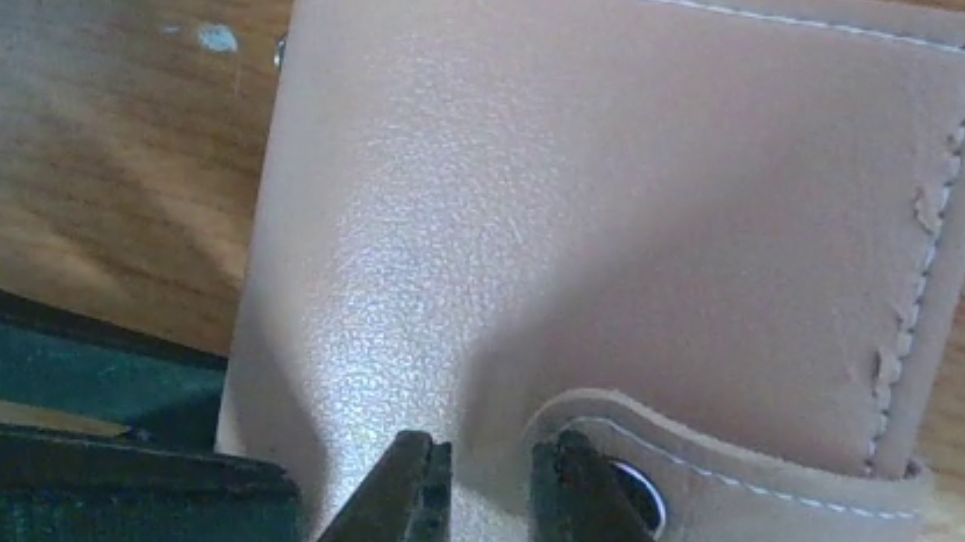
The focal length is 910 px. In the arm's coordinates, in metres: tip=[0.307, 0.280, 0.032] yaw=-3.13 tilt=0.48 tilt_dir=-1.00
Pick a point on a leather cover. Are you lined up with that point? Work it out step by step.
Leather cover: pixel (656, 210)
Going straight down, the gripper lands at: (513, 454)
Offset right in the picture ≈ 0.016 m
Offset up in the picture ≈ 0.028 m
Picture right, in the arm's axes = (cos(yaw), sin(yaw)) = (cos(-3.13), sin(-3.13)) = (-1.000, -0.012)
Picture up, in the arm's axes = (-sin(yaw), cos(yaw)) = (0.012, -1.000)
Move = offset right × picture right + offset up × picture up = 0.016 × (-1.000, -0.012) + 0.028 × (0.012, -1.000) = (-0.016, -0.028) m
New position = tip + move = (0.307, 0.280) + (-0.016, -0.028) = (0.291, 0.252) m
Distance to move = √((-0.016)² + (-0.028)²) = 0.032 m
Lined up (within 0.02 m)? 0.032 ≥ 0.02, so no
